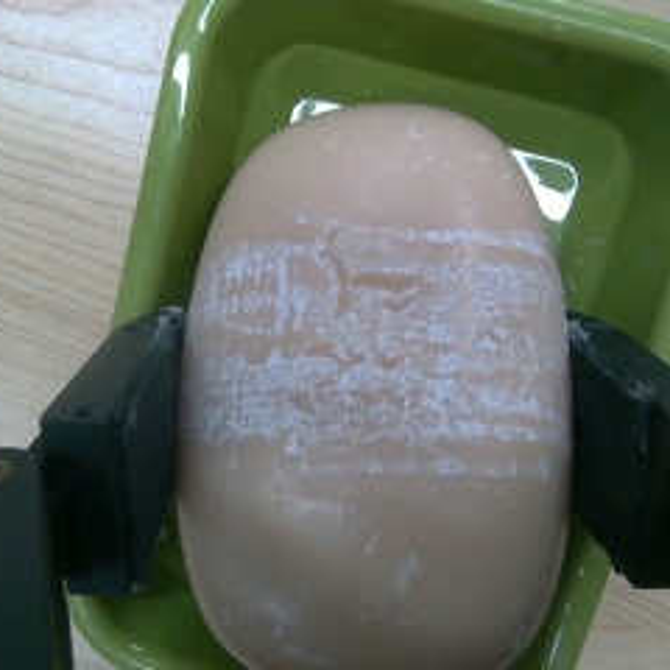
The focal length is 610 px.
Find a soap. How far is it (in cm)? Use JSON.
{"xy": [378, 378], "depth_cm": 6.9}
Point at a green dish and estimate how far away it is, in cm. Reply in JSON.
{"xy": [626, 127], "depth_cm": 10.6}
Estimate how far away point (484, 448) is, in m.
0.07
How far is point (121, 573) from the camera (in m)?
0.07
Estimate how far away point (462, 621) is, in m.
0.07
